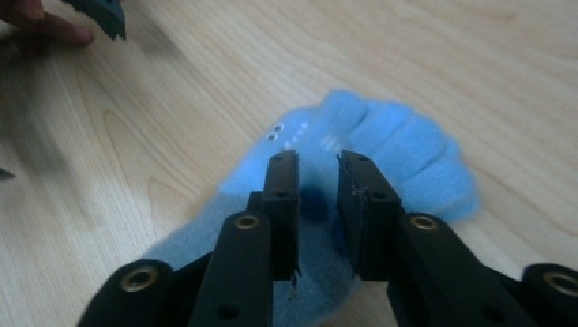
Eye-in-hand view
range to the spot at <267, 179> = 3.3 in
true distance the spot at <145, 15> to the spot at <372, 256> = 8.8 in
straight-line distance the spot at <209, 239> to the spot at <267, 179> = 1.8 in
farther from lens, the spot at <209, 239> or the spot at <525, 166> = The spot at <525, 166>
the spot at <511, 109> depth from viewpoint = 6.0 in
